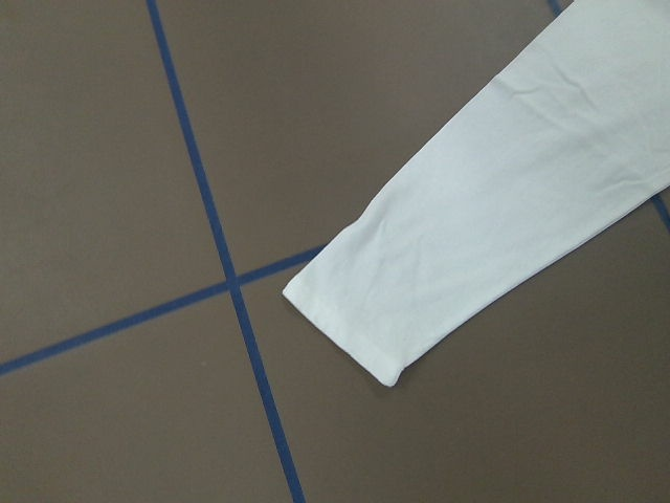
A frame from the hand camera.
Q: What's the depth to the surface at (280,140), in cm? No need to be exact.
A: 49
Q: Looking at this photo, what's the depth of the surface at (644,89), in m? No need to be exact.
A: 0.48
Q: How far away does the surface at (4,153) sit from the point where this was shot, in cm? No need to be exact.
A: 50
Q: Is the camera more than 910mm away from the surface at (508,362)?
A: No.
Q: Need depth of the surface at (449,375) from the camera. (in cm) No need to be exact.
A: 43
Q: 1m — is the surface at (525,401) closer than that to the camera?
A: Yes.
